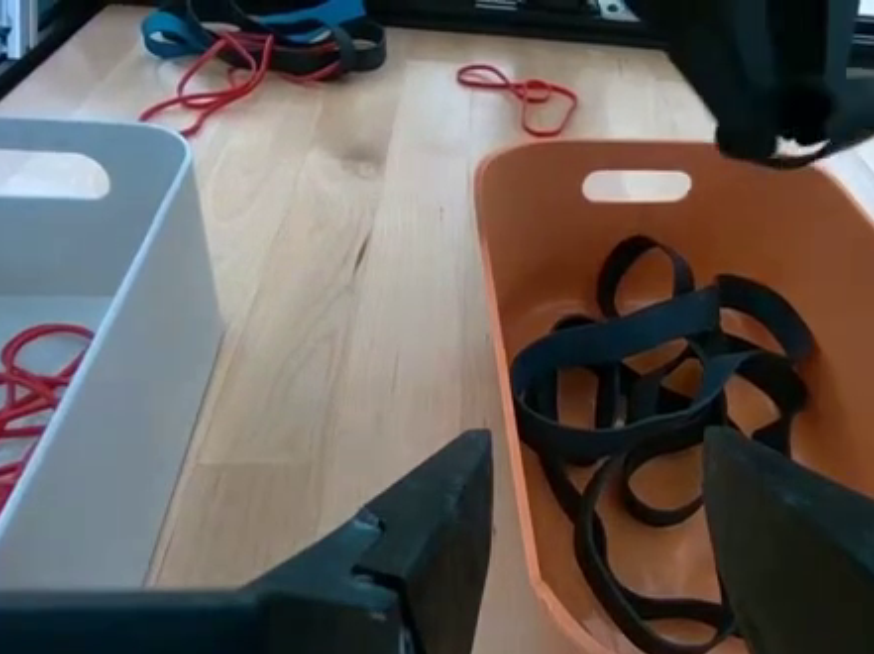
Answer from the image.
For the fingertips to be even with the white basket at (x=10, y=264), the arm must advance 160 mm.
To center on the white basket at (x=10, y=264), the arm must translate left.
